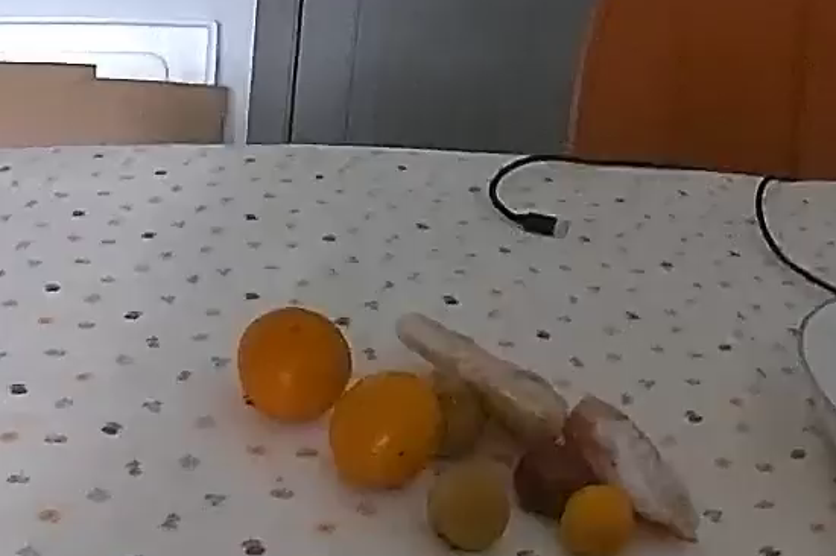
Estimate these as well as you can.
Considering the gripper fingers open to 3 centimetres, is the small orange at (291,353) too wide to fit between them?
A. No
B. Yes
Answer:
B.
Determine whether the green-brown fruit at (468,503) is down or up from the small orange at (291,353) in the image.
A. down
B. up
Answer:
A.
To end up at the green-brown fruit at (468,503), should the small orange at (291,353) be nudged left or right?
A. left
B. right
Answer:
B.
